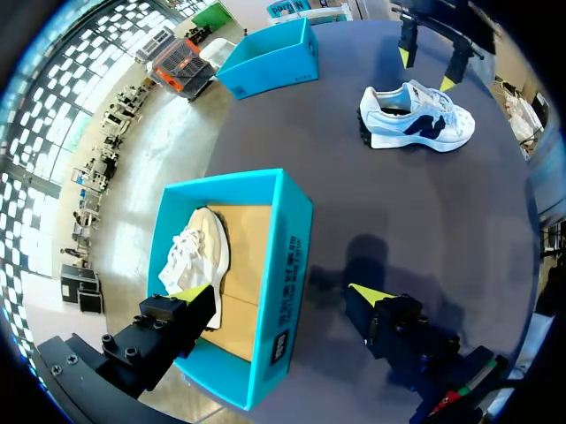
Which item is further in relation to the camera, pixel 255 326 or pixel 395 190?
pixel 255 326

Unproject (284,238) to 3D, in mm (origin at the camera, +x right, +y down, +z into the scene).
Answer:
(4, 29, 245)

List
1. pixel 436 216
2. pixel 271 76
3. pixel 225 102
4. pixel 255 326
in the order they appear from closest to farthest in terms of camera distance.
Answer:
pixel 436 216
pixel 255 326
pixel 271 76
pixel 225 102

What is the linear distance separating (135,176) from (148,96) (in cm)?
550.0

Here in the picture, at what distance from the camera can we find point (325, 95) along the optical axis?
1.393 ft

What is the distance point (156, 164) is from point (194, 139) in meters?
0.94

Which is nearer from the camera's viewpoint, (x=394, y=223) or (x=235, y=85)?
(x=394, y=223)

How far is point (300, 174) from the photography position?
390 mm

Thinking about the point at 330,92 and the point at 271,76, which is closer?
the point at 330,92

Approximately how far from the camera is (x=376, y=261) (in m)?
0.28

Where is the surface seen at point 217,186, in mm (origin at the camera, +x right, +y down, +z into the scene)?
(-116, -53, 320)

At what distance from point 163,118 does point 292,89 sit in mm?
4070

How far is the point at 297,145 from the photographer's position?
414 mm

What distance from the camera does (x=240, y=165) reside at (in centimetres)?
47.0

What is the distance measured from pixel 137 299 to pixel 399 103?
125.29 inches

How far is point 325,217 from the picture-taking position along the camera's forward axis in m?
0.34

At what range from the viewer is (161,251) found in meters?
0.35

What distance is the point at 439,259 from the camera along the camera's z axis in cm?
23.4

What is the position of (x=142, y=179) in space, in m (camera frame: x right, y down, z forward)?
(-2.437, -0.646, 2.585)

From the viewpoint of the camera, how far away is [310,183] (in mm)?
375

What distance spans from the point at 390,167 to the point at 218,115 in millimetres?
2304

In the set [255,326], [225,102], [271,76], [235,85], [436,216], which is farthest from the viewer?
[225,102]

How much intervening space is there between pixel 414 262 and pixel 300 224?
0.21m
